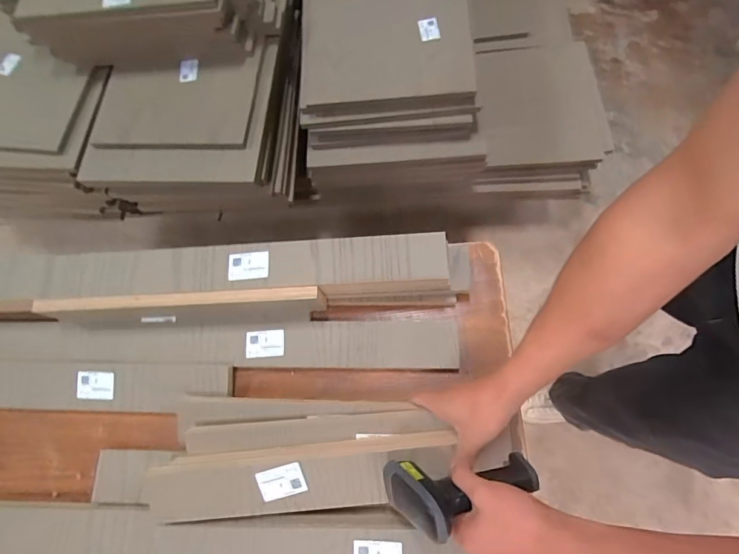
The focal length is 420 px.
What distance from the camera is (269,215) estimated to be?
140.9cm

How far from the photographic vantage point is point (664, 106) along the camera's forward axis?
1347mm

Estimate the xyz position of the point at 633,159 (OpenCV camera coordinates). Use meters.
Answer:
(0.784, -0.347, 1.254)

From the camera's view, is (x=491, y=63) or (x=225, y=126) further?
(x=491, y=63)

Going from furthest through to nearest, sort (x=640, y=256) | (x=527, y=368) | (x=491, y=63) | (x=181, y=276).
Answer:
1. (x=491, y=63)
2. (x=181, y=276)
3. (x=527, y=368)
4. (x=640, y=256)

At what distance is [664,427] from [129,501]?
2.412ft

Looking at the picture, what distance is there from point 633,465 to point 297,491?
0.961m

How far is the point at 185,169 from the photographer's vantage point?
876 millimetres

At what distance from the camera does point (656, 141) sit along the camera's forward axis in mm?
1273

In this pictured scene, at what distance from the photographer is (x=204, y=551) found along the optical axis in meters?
0.537

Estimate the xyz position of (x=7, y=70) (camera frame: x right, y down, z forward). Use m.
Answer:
(-0.836, -0.477, 0.975)

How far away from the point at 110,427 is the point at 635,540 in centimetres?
68.3

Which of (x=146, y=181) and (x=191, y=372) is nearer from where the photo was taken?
(x=191, y=372)

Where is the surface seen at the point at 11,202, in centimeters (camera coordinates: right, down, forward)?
(-88.6, -18.3, 104.5)

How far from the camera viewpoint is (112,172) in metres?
0.886

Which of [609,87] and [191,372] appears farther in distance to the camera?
[609,87]

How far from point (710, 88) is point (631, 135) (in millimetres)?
283

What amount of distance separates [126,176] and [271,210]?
536 millimetres

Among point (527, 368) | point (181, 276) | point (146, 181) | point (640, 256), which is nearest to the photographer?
point (640, 256)

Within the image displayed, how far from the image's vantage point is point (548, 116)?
44.04 inches

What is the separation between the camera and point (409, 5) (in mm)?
1049

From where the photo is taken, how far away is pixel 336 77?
1.158m

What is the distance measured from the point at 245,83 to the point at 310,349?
643 millimetres
